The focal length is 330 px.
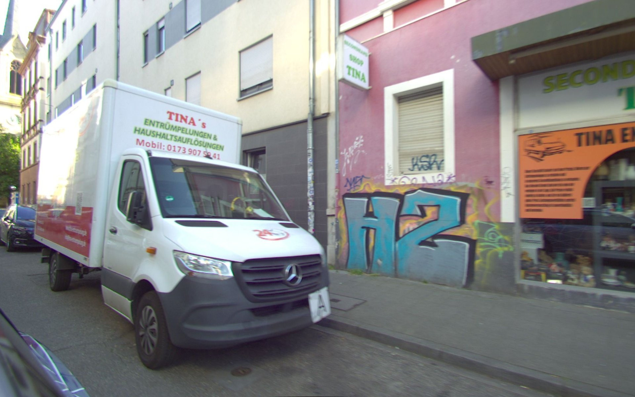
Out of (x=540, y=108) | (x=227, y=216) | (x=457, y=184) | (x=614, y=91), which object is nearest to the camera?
(x=227, y=216)

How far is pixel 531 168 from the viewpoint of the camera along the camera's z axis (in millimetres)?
4733

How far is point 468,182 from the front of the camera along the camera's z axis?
207 inches

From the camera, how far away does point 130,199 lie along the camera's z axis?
4124 millimetres

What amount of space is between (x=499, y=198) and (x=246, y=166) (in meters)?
3.80

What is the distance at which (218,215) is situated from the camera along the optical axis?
3587mm

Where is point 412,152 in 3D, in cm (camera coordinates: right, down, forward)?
(187, -81, 618)

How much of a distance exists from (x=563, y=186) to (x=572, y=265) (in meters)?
1.24

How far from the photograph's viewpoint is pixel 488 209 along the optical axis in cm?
507

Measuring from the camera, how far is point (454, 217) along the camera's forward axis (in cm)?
539

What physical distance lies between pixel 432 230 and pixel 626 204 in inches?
98.2

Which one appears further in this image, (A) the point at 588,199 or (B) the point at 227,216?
(A) the point at 588,199

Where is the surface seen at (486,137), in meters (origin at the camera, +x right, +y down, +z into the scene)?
(2.68, -0.90, 5.09)

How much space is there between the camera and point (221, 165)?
4.30 metres

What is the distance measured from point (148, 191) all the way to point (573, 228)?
7.10 metres

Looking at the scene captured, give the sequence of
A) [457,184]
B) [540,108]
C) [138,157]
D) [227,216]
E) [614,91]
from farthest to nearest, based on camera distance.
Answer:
[457,184], [540,108], [614,91], [138,157], [227,216]

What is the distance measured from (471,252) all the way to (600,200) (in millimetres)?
1732

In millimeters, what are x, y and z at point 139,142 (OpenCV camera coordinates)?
(-2366, -736, 4514)

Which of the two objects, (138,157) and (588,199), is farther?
(588,199)

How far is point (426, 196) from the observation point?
18.8ft

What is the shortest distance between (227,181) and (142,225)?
1.70 m

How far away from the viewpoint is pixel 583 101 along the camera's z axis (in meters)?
4.37
